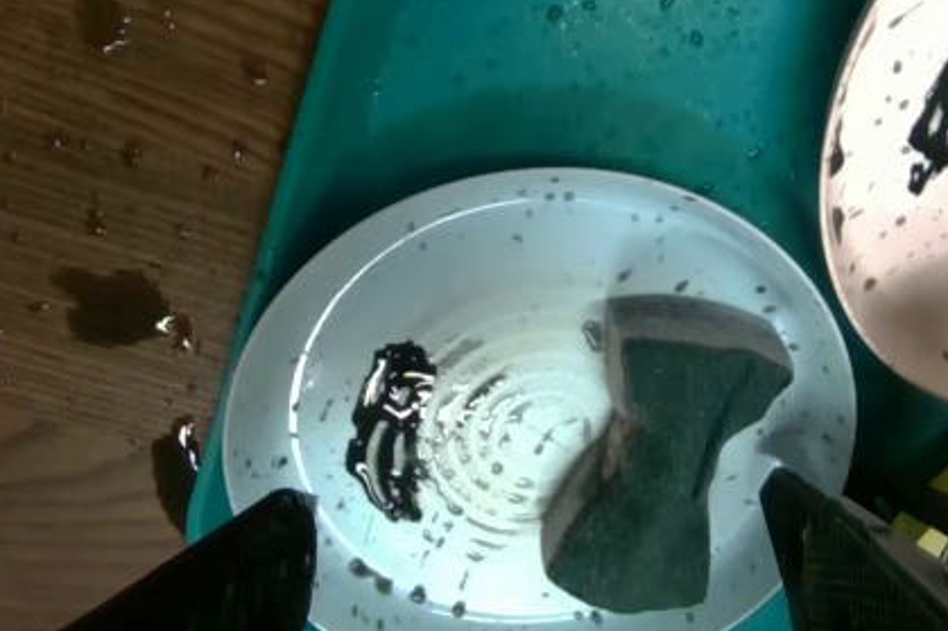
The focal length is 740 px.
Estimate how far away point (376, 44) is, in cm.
18.5
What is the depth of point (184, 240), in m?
0.204
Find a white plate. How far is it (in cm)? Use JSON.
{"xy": [480, 270], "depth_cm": 21.1}
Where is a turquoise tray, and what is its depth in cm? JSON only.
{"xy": [596, 10], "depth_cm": 18.9}
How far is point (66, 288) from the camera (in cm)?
20.6
